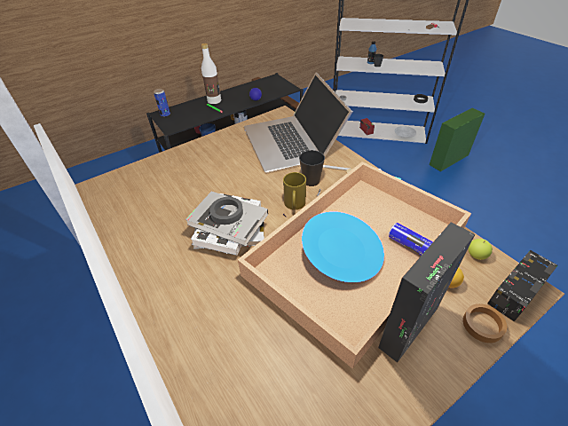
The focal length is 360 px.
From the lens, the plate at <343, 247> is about 1.091 m away.
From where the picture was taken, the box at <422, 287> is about 0.670 m away.
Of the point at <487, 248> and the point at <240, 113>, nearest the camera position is the point at <487, 248>.
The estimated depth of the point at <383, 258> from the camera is 1.072 m.
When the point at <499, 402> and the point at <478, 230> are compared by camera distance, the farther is the point at <478, 230>.
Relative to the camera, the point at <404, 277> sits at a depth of 0.688 m.
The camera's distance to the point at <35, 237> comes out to 2.382 m.
